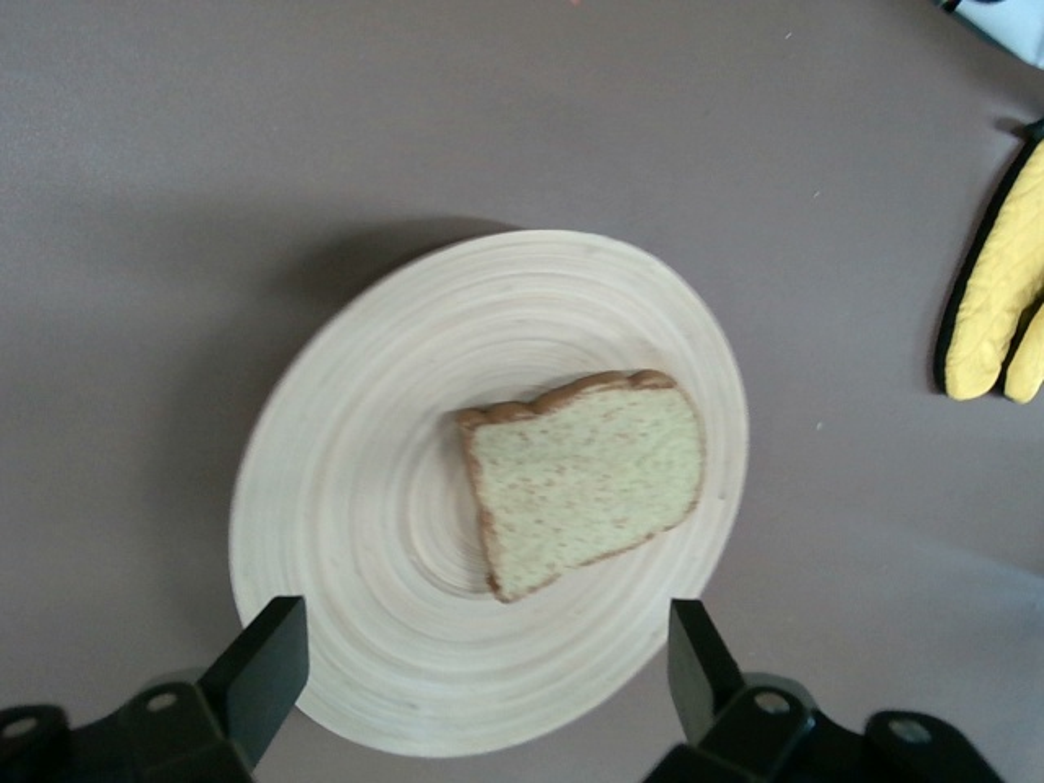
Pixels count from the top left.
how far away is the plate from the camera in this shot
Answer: ~329 millimeters
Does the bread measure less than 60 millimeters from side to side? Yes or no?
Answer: no
